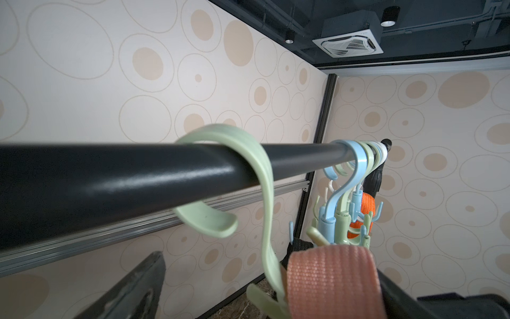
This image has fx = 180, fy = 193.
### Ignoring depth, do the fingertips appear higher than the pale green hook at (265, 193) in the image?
nope

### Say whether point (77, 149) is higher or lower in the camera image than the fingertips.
higher

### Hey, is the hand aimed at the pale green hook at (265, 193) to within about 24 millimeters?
nope

